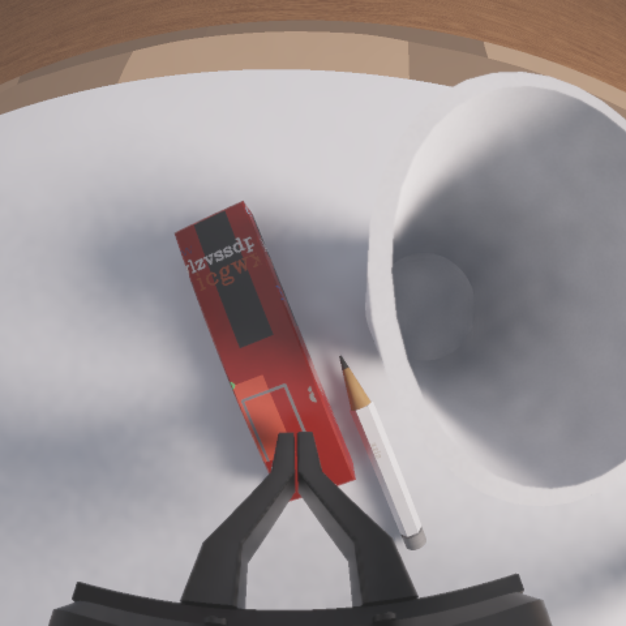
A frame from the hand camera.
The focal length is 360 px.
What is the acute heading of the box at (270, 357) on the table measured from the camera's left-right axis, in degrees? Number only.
68

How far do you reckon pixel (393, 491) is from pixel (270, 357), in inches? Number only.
2.9

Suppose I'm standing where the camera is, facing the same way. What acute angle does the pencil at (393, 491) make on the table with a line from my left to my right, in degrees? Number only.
67

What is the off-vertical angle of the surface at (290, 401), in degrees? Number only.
90

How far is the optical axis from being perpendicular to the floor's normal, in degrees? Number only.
87

